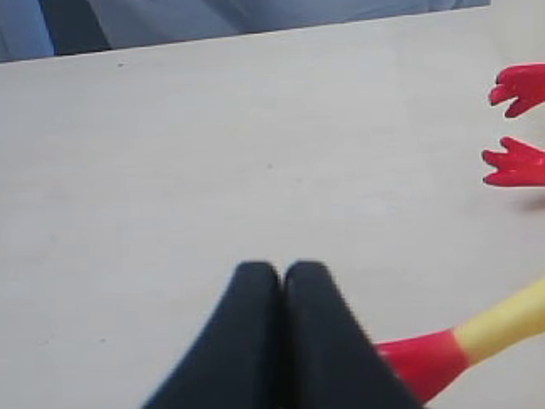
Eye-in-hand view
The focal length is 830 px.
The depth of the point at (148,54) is 686 millimetres.
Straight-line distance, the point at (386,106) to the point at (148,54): 231 millimetres.
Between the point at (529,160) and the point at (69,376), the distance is 246 millimetres.
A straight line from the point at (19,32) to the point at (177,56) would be 476 millimetres long.
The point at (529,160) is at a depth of 423 millimetres.
